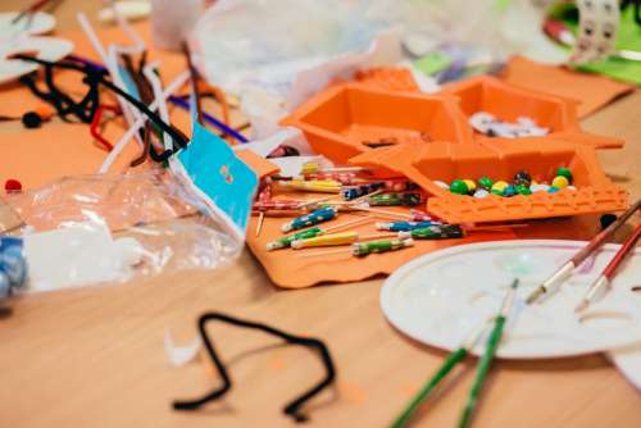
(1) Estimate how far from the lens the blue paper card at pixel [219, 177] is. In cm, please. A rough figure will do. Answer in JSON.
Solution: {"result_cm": 76}
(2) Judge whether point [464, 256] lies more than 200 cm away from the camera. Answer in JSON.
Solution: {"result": false}
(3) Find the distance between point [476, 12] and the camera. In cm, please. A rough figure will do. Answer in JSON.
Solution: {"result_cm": 104}
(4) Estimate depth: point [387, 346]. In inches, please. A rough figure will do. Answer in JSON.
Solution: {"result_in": 26}
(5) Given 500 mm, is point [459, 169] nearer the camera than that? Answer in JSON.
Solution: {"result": false}
